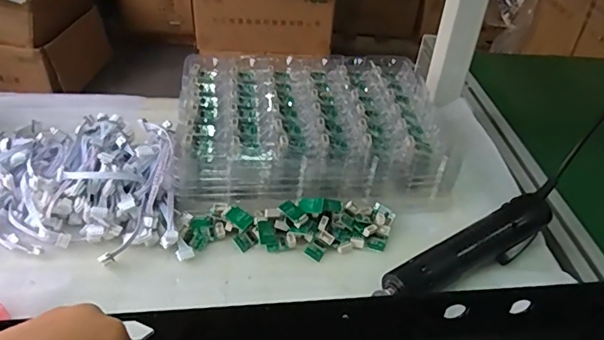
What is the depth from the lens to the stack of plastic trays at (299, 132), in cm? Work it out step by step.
Edge pixels: (173, 157), (460, 157)
Real size across the view: about 32.1 cm
Apparent size = 460 - 173 = 287 px
Focal length: about 500 px
Distance from the camera = focal length * real size / apparent size = 500 * 32.1 / 287 = 55.9 cm
